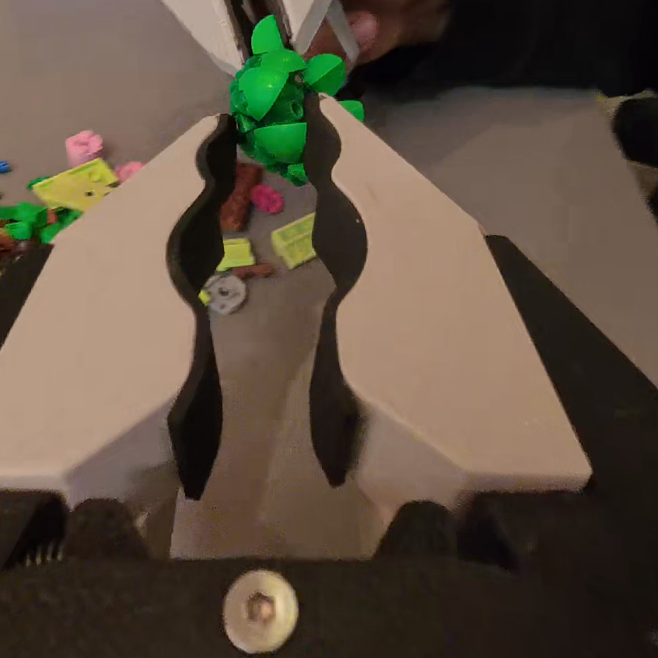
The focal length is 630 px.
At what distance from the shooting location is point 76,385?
74 millimetres

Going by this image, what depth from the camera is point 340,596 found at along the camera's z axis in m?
0.058

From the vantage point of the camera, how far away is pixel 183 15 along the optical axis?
156 mm

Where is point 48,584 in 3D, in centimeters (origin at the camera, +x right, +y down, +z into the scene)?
(-2.3, 2.0, 5.6)

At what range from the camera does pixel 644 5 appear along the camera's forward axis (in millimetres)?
318

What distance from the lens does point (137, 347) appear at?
7.8 cm

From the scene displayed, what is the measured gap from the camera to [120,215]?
0.316ft

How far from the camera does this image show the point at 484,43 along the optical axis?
0.327m

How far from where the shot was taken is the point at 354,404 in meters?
0.076

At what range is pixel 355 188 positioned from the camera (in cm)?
10.5
